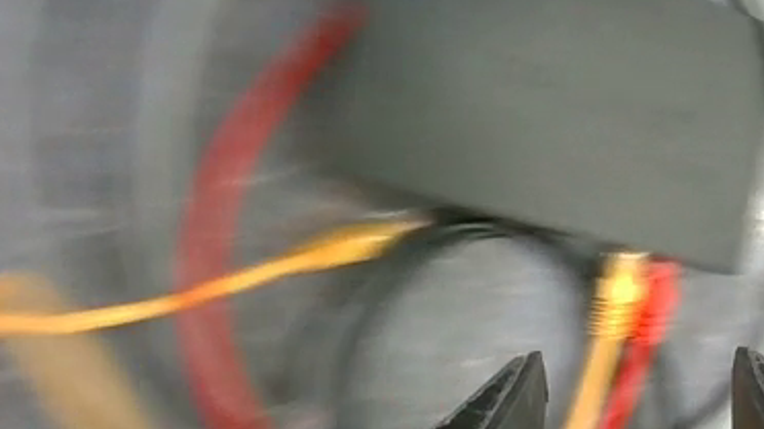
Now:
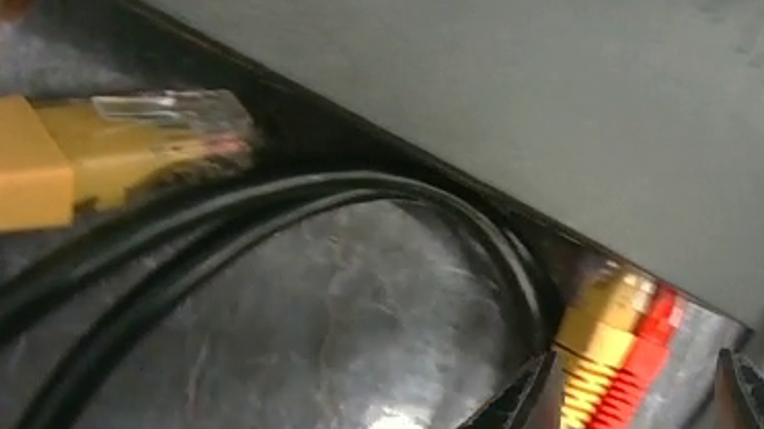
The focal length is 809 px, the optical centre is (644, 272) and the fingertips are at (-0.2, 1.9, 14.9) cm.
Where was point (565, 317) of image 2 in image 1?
[594, 282]
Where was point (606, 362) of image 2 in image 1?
[623, 300]
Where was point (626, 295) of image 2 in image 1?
[628, 263]
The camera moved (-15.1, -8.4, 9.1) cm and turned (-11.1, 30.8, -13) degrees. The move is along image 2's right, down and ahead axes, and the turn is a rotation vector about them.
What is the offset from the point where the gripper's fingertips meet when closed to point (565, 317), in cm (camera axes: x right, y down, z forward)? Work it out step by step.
In image 1: (594, 282)
Lens distortion: small
Corrected for the turn = (594, 282) rotated by (11.1, -30.8, 13) degrees = (107, 33)
Shift in x = 107 - 565 = -458 px
Pixels from centre = 107 - 644 = -537 px
Depth = (focal length * move right - pixels from centre * move ahead) / shift = (809 * (-15.1) - (-537) * 9.1) / (-458) = (-12215.9 - (-4886.7)) / (-458) = -7329.2 / (-458) = 16.0 cm
Right of the camera = (x - centre x) * depth / focal length = (565 - 644) * 16.0 / 809 = -1.6 cm
Down from the camera = (y - centre y) * depth / focal length = (317 - 272) * 16.0 / 809 = 0.9 cm
From the fingertips = (right, down, depth) - fingertips = (-1.6, 0.9, 16.0) - (-0.2, 1.9, 14.9) = (-1.4, -1.0, 1.1) cm
Between the fingers? maybe
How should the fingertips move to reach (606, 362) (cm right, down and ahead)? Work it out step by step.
In image 1: (623, 300)
Lens distortion: small
Corrected for the turn = (623, 300) rotated by (11.1, -30.8, 13) degrees = (145, 66)
Shift in x = 145 - 606 = -461 px
Pixels from centre = 145 - 644 = -499 px
Depth = (focal length * move right - pixels from centre * move ahead) / shift = (809 * (-15.1) - (-499) * 9.1) / (-461) = (-12215.9 - (-4540.9)) / (-461) = -7675 / (-461) = 16.6 cm
Right of the camera = (x - centre x) * depth / focal length = (606 - 644) * 16.6 / 809 = -0.8 cm
Down from the camera = (y - centre y) * depth / focal length = (362 - 272) * 16.6 / 809 = 1.8 cm
From the fingertips = (right, down, depth) - fingertips = (-0.8, 1.8, 16.6) - (-0.2, 1.9, 14.9) = (-0.6, -0.1, 1.7) cm
Between the fingers? maybe
